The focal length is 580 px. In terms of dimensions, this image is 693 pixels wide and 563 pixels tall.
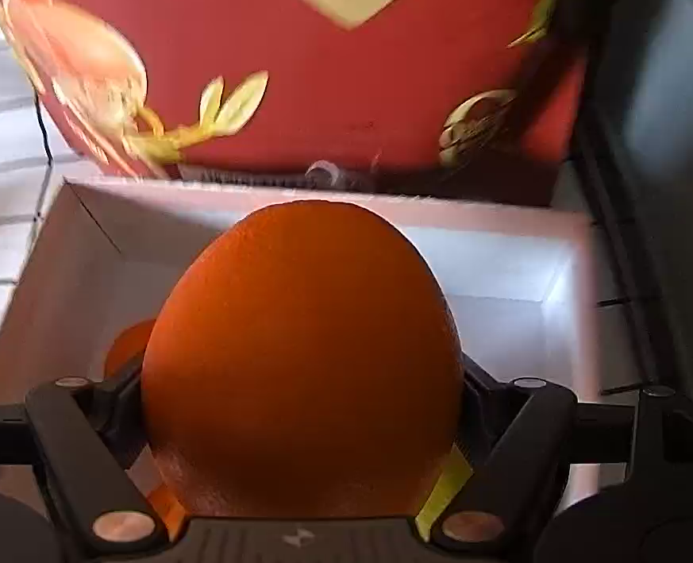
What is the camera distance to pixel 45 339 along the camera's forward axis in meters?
0.201

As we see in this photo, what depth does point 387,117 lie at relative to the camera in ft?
0.597

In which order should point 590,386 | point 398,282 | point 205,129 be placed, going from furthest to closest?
point 205,129 > point 590,386 > point 398,282

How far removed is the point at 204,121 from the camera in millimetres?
195

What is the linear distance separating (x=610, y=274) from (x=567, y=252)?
5.6cm

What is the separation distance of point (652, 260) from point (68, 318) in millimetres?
224

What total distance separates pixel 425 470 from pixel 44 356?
0.163 meters

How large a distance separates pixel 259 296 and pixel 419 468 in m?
0.038

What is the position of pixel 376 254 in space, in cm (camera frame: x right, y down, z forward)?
(0.5, -0.5, 10.2)

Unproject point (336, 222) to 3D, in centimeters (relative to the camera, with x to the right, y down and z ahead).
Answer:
(-0.2, -1.1, 10.8)

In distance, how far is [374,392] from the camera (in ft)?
0.292

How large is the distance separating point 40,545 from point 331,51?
148mm

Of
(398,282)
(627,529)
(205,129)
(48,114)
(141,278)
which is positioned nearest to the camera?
(627,529)

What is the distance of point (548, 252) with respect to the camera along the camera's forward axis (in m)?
0.195

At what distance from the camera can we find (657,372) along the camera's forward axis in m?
0.200

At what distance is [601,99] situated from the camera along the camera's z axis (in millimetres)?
228

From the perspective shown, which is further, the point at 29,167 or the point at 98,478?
the point at 29,167

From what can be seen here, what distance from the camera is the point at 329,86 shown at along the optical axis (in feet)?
0.570

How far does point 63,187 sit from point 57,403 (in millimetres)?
147

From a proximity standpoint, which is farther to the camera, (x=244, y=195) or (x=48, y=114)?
(x=48, y=114)

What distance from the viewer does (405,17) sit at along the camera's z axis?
0.487ft

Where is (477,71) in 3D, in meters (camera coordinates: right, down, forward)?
(0.039, -0.060, 0.162)
